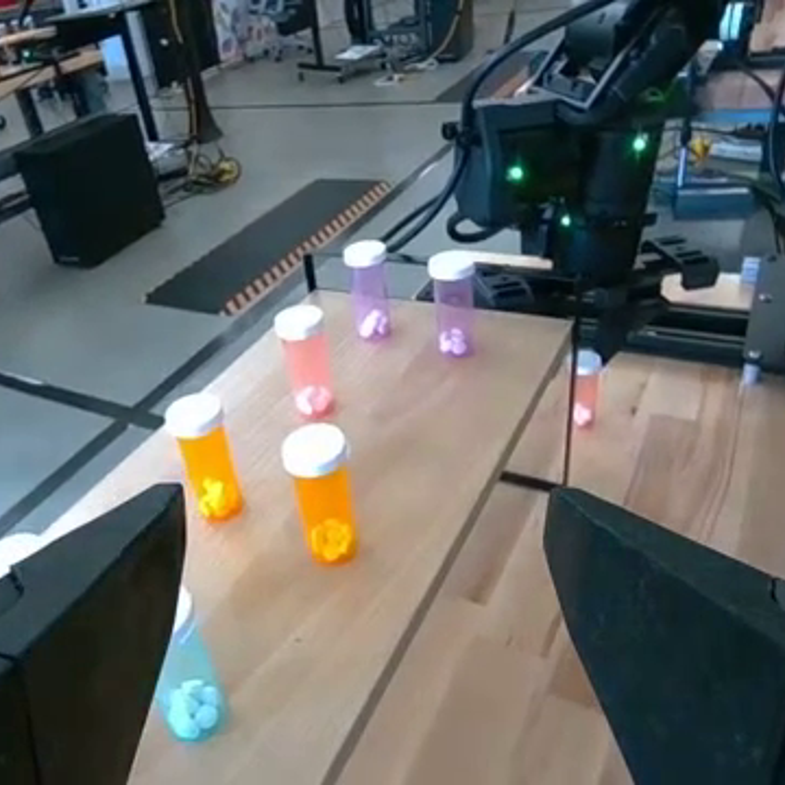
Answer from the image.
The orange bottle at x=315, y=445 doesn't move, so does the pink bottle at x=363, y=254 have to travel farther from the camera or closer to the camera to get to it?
closer
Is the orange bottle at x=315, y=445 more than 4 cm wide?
No
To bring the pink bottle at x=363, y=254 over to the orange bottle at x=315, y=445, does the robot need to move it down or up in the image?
down
